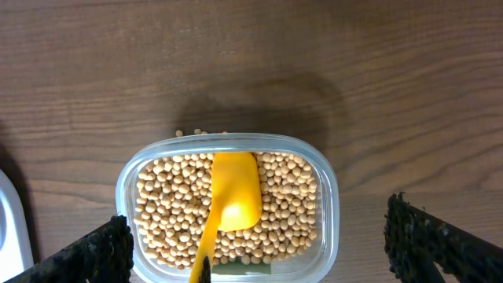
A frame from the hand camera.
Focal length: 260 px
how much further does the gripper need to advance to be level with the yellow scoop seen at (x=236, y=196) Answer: 7.6 cm
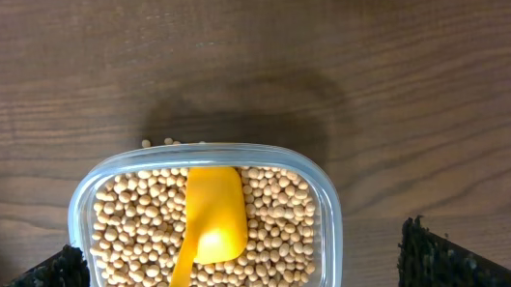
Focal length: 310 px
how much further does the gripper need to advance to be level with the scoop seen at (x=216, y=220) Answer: 7.6 cm
